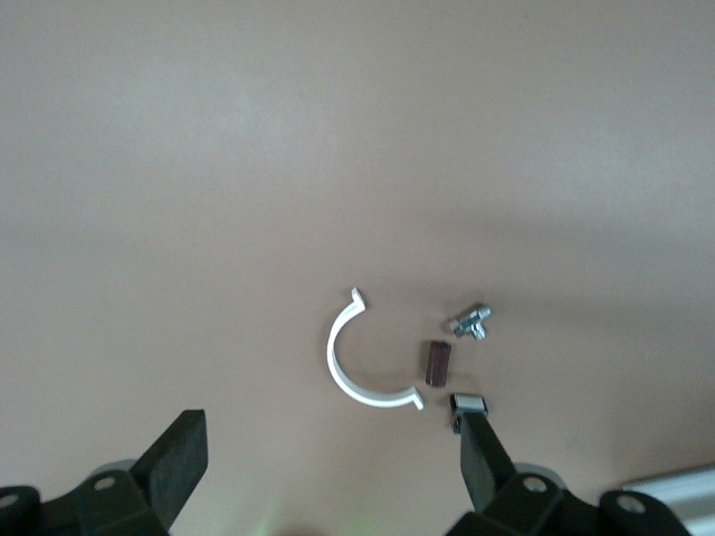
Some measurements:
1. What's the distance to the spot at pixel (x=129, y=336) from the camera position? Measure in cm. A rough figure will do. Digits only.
64
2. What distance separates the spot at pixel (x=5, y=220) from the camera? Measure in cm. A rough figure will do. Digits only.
60
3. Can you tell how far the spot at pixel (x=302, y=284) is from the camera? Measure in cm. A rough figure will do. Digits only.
61
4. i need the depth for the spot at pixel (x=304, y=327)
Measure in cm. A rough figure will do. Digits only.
63
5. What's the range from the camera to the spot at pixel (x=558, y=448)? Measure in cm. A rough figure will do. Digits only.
66
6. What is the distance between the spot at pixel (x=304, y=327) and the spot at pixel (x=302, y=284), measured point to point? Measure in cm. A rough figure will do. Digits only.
7
